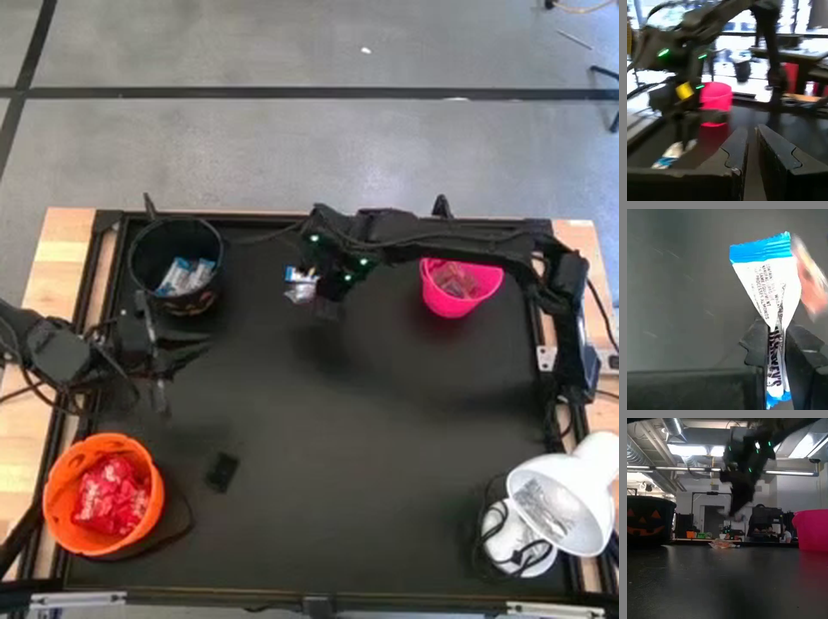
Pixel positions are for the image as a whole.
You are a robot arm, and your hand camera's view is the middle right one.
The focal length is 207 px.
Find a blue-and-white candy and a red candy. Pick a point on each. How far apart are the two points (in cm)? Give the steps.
Blue-and-white candy: at (767, 283), depth ≈ 10.4 cm
Red candy: at (814, 286), depth ≈ 18.9 cm
Difference across the image ≈ 4.9 cm
Depth difference = 18.9 − 10.4 = 8.5 cm
Total distance = √(difference across the image² + depth difference²) = √(4.9² + 8.5²) = 9.8 cm
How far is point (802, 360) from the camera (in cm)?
7.0
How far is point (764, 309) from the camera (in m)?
0.102
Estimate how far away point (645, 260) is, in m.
0.203
